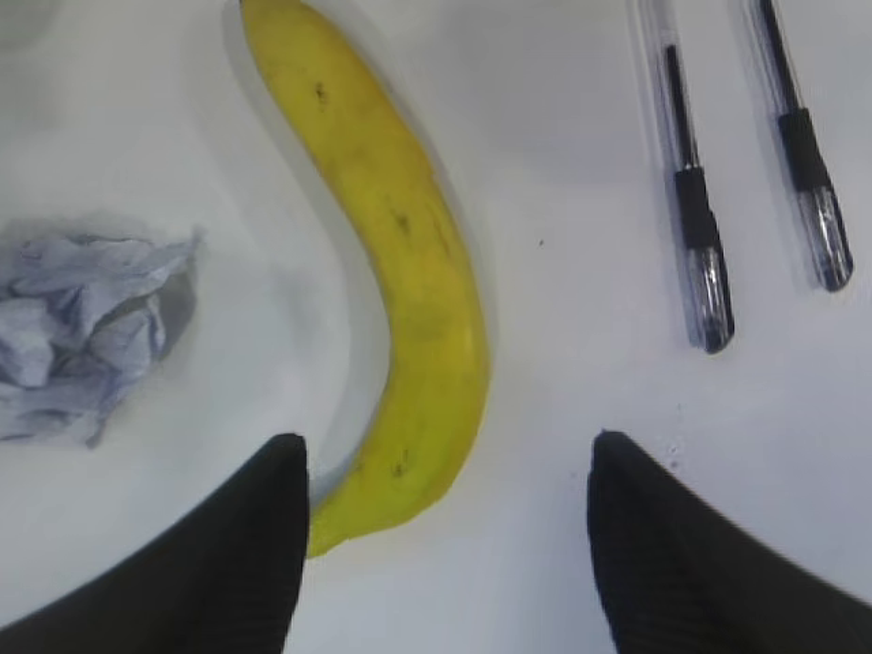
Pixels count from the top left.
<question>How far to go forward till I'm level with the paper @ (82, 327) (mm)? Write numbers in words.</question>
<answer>ninety-five millimetres</answer>
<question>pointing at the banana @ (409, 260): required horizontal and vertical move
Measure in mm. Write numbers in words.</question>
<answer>twelve millimetres to the left, ten millimetres up</answer>
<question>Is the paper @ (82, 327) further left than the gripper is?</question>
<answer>yes</answer>
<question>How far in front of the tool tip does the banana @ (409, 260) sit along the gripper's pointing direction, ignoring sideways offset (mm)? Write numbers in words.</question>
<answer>one hundred millimetres</answer>
